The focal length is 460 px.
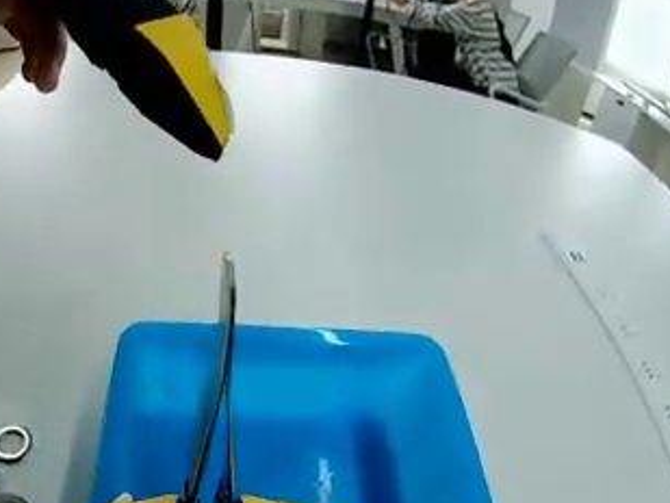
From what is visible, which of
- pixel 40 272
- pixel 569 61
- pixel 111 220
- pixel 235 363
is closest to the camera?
pixel 235 363

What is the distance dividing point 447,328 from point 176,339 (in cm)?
17.2

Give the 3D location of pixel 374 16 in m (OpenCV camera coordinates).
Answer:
(0.241, -1.094, 1.963)

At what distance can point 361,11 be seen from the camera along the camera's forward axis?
1.94 metres

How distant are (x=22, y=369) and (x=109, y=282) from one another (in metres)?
0.07

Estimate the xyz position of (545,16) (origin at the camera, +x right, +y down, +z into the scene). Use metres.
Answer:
(1.948, -2.009, 3.320)

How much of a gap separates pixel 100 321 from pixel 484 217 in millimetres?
320

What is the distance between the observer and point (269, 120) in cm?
46.0

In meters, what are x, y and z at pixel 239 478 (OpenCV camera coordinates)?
(-0.034, 0.089, 0.162)

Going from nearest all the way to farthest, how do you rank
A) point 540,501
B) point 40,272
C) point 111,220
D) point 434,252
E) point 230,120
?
point 230,120
point 540,501
point 40,272
point 111,220
point 434,252

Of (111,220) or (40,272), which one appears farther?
(111,220)

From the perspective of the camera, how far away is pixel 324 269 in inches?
11.11

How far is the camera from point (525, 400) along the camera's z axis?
23.8 cm

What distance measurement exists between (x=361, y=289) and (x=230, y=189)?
0.13m

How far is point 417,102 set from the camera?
63.6cm

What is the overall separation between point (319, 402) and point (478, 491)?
7.9 centimetres

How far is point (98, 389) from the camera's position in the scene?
177mm

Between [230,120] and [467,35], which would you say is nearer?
[230,120]

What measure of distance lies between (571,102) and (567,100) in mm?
71

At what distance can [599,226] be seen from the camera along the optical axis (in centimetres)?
47.0

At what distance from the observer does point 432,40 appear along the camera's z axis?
217.9 centimetres

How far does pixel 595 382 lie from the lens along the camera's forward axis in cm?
26.5

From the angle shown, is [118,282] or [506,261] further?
[506,261]
